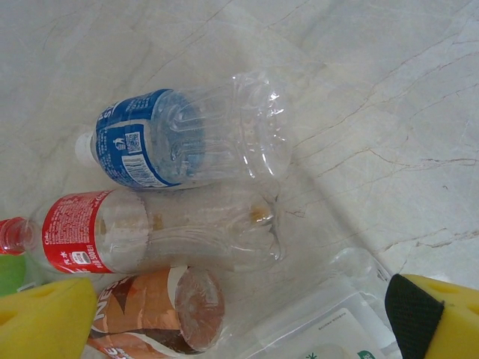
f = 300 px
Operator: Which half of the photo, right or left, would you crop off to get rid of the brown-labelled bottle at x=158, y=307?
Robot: left
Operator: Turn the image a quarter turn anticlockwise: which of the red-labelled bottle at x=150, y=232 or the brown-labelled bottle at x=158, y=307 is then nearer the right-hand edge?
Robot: the brown-labelled bottle
